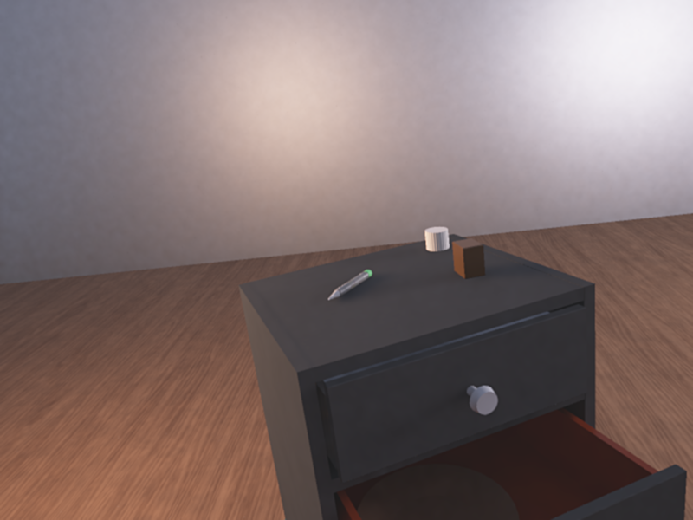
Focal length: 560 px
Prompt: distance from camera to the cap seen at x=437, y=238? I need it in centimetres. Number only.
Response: 79.1

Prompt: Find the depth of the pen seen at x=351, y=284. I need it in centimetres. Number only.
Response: 68.7

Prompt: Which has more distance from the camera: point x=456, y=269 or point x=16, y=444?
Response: point x=16, y=444

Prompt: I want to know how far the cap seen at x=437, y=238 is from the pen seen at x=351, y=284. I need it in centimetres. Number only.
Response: 17.1

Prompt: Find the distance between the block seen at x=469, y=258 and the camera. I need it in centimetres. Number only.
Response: 66.6

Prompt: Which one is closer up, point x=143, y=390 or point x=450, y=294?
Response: point x=450, y=294

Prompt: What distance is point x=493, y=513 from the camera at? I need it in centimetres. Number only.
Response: 61.9

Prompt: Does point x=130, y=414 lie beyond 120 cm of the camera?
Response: Yes

